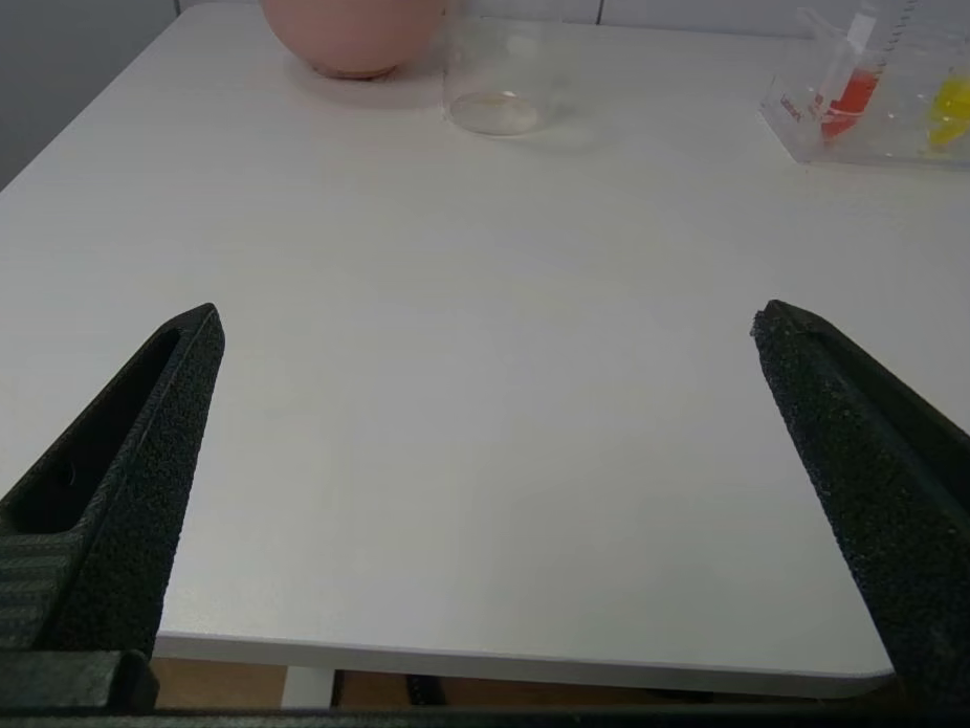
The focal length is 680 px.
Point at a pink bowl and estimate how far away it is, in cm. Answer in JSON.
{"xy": [354, 22], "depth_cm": 45.9}
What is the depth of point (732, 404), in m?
0.290
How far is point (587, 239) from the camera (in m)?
0.376
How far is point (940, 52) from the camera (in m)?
0.428
